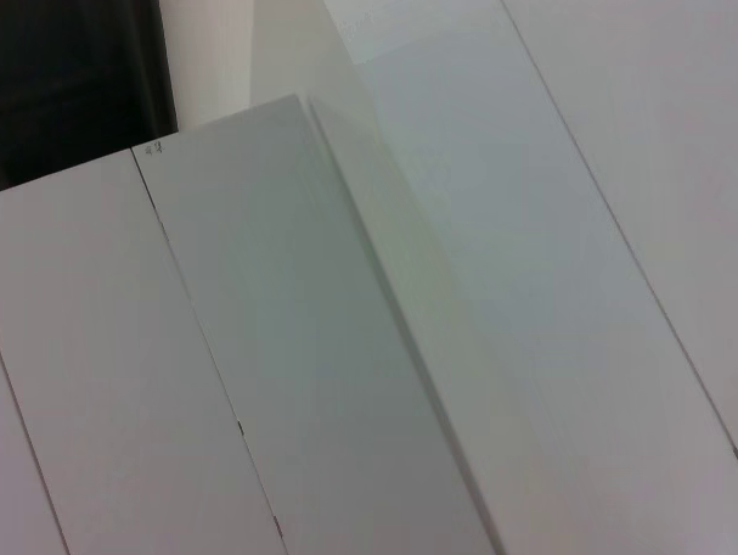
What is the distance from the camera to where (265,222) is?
1.489 m

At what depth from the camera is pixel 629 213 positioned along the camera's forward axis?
639 millimetres

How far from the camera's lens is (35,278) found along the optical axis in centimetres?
142.8

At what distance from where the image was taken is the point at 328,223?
1.494 metres

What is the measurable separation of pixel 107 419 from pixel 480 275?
0.798 m

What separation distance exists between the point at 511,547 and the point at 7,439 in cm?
91.6

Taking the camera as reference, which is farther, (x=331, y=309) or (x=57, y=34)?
(x=57, y=34)

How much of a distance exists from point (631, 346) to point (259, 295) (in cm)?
88.3

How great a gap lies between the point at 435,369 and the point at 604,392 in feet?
1.854

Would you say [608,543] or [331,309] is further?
[331,309]

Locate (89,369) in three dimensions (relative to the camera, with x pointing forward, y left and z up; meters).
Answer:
(1.396, 0.523, -0.172)

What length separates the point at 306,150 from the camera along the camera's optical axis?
1534mm

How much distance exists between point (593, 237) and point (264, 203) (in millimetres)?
914

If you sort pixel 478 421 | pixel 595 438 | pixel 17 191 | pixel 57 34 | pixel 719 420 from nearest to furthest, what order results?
pixel 719 420, pixel 595 438, pixel 478 421, pixel 17 191, pixel 57 34

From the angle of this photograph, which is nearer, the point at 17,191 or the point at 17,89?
the point at 17,191

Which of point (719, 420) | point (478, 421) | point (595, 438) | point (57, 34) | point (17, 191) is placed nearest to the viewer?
point (719, 420)

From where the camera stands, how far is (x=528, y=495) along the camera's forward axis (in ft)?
3.563

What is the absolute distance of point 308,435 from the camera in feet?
4.567

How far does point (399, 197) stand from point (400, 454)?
1.631 ft

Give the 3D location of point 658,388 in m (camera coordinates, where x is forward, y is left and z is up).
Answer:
(0.684, -0.269, -0.104)

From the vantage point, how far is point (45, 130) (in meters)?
4.299

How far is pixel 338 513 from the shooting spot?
1.362 m

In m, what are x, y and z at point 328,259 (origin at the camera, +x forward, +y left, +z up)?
(1.475, 0.080, 0.035)
